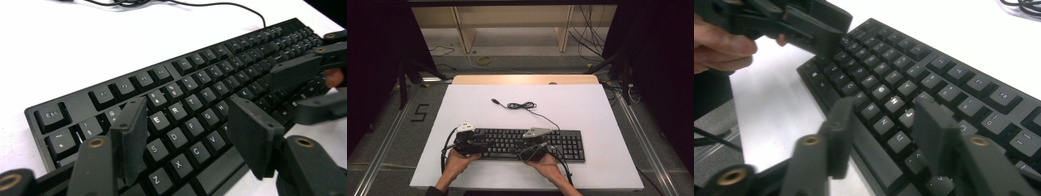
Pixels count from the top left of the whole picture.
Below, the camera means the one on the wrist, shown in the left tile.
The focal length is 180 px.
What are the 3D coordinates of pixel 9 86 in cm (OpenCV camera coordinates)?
(-13.4, -1.0, 14.5)

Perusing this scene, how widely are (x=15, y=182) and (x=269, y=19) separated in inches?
16.47

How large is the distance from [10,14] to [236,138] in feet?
0.818

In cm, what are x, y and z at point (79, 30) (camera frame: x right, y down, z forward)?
(-10.5, -7.6, 19.8)

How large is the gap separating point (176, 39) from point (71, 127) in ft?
0.549

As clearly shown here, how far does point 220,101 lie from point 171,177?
0.088 meters

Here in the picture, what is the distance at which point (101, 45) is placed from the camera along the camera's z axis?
195 millimetres

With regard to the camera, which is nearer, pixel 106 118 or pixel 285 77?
pixel 106 118

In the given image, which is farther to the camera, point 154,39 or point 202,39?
point 202,39

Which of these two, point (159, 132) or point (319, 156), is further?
point (159, 132)

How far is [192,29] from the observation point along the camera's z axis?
25.6 centimetres

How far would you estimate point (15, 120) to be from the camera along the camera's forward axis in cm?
13.3

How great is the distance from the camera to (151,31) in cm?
23.0

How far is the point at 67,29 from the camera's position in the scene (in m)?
0.194

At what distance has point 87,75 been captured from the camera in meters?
0.170

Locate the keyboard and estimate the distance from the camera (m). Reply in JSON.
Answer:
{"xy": [192, 110], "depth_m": 0.154}

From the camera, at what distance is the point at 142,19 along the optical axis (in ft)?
0.785

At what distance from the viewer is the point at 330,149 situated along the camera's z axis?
20.3 centimetres
